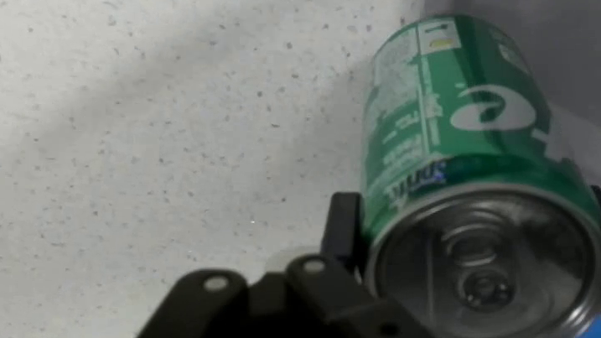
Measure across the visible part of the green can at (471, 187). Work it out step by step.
Actual size ≈ 5.2 cm
Opposite edges: (363, 191), (585, 183)
Size in the image = √((585 - 363)² + (191 - 183)²) = 222 px
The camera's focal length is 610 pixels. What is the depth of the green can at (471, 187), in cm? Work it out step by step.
Depth = focal length × actual size / size in the image = 610 × 5.2 / 222 = 14.3 cm
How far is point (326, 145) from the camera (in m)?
0.274
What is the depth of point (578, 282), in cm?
14.1
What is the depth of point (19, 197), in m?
0.309
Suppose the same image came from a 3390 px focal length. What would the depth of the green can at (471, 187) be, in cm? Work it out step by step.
Depth = focal length × actual size / size in the image = 3390 × 5.2 / 222 = 79.4 cm
